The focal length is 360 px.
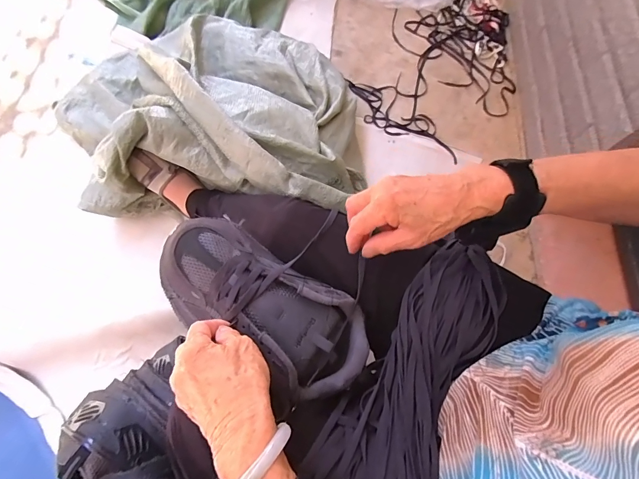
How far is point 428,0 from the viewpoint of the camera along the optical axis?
1.117 m

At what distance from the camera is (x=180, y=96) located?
64.6cm

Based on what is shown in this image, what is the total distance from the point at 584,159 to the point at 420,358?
23.4 cm

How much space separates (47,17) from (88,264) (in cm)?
90.2

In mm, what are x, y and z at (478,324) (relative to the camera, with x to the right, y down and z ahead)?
(163, 87, 365)

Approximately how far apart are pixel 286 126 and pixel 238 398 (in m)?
0.555

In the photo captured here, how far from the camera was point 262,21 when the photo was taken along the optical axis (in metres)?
1.148

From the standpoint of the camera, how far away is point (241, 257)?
1.262 feet

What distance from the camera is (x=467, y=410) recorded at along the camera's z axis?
1.102ft

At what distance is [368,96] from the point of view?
99.4cm

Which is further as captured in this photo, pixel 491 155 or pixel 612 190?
pixel 491 155

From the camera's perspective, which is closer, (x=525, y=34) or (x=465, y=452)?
(x=465, y=452)

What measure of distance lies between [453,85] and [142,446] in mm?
1095

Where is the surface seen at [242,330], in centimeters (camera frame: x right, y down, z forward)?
(-7.6, 9.0, 35.1)

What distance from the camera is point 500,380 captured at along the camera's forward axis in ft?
1.107

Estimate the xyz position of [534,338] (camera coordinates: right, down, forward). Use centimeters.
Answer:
(21.8, 10.0, 36.1)

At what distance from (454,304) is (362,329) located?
10.0 centimetres

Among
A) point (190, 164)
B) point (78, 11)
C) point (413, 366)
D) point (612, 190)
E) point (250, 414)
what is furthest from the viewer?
point (78, 11)

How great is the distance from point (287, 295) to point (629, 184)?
0.314 meters

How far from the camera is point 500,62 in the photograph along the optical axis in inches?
42.42

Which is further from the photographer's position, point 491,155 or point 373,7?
point 373,7

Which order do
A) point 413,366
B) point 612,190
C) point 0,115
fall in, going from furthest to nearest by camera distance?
point 0,115 > point 413,366 > point 612,190

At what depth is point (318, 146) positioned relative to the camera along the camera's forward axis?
70.5 cm
